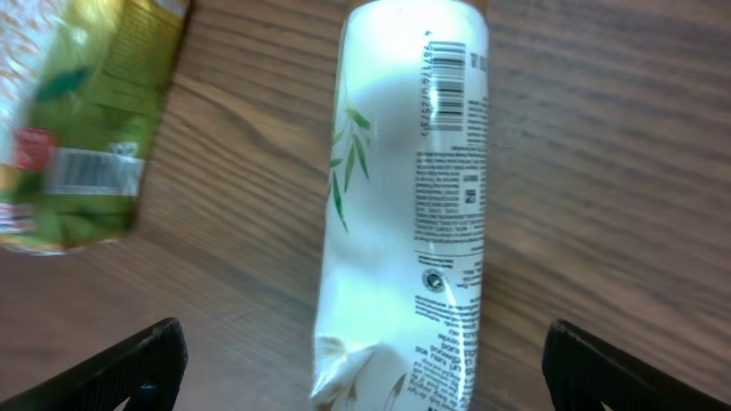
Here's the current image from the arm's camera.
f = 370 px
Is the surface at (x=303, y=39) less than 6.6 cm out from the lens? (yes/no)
no
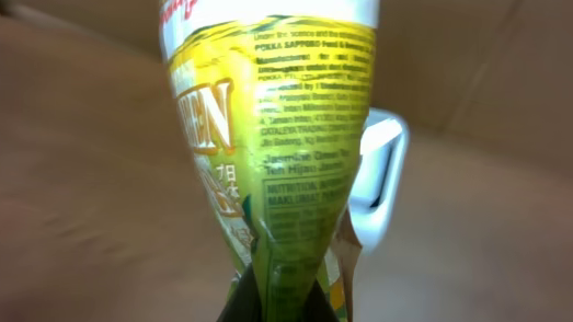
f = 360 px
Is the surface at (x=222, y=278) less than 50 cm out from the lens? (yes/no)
yes
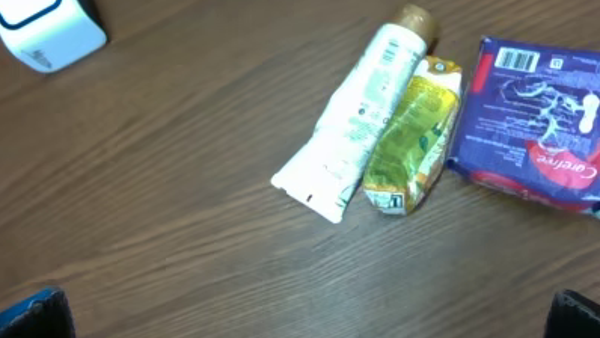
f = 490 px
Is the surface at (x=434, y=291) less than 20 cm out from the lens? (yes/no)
no
